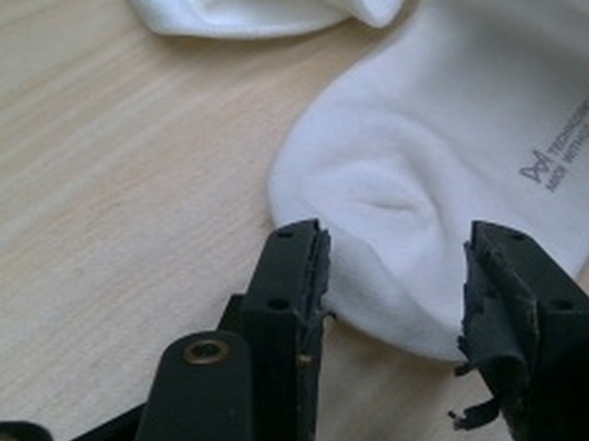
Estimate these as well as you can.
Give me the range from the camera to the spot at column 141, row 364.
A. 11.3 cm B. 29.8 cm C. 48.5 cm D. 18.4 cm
A
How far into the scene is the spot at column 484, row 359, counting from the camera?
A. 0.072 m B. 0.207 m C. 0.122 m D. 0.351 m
A
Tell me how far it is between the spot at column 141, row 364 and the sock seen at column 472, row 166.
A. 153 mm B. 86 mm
B
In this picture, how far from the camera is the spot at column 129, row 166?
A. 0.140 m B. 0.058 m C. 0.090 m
A
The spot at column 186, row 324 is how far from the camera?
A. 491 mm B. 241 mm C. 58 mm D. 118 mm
D
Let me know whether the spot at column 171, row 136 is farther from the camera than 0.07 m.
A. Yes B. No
A
